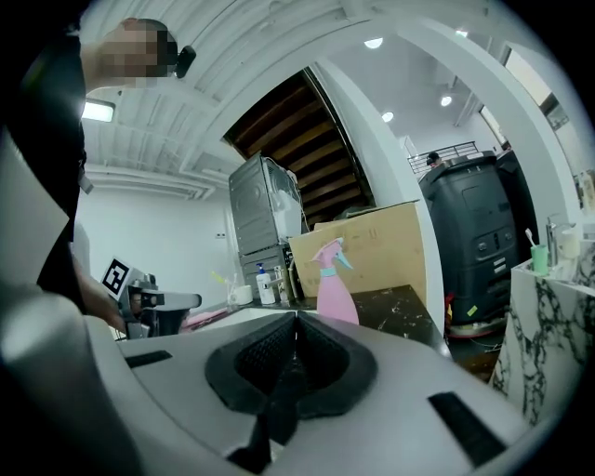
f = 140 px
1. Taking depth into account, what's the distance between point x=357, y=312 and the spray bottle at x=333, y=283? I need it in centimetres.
About 17.6 cm.
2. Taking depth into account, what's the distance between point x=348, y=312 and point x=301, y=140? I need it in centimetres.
About 193.4 cm.
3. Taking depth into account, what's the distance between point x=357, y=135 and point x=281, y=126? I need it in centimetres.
About 91.3 cm.
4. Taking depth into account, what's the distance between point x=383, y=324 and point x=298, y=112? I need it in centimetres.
About 200.8 cm.
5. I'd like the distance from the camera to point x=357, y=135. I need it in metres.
1.171 m or so.
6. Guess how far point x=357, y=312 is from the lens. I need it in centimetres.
It's roughly 34.7 cm from the lens.
